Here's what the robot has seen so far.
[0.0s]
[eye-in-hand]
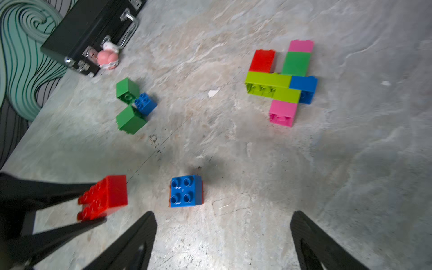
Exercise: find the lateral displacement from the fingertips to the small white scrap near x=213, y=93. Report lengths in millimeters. left by 15
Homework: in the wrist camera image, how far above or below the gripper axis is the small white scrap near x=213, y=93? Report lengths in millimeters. up by 23
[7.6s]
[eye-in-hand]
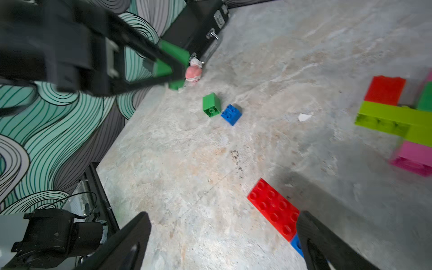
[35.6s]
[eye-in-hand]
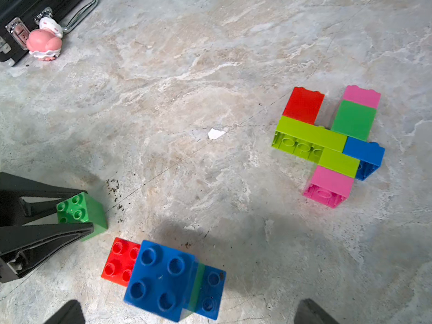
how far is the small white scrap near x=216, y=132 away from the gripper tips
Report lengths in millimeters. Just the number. 230
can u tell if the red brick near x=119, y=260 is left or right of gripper left
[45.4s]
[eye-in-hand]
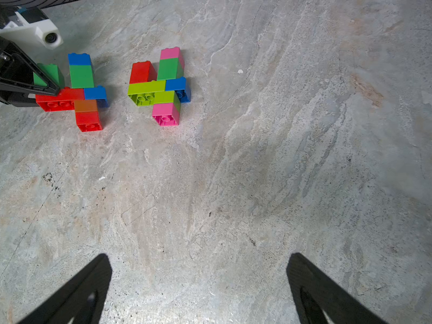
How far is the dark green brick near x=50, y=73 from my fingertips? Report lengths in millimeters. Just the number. 352
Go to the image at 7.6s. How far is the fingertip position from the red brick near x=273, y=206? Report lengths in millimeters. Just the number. 114
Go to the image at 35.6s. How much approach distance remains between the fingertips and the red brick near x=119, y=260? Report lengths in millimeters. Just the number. 81
